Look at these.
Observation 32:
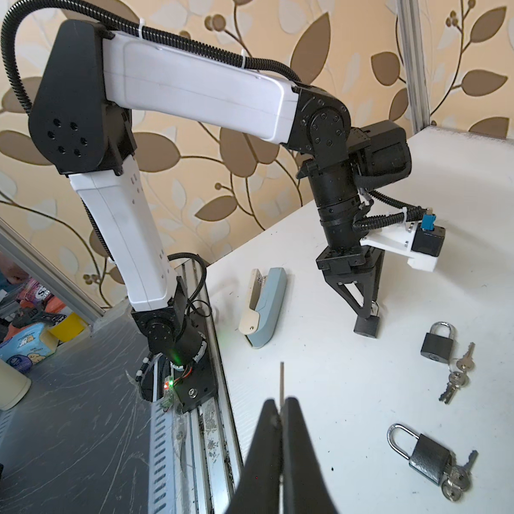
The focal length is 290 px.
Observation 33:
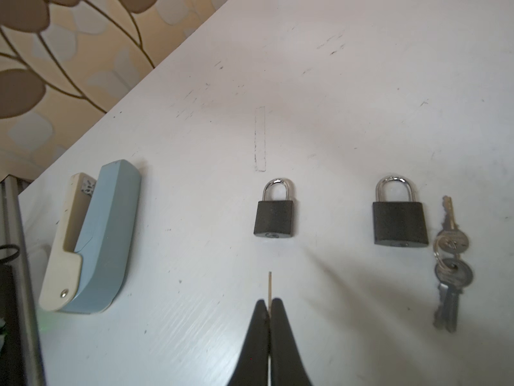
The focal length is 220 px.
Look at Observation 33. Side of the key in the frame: right.
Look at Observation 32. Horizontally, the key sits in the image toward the right.
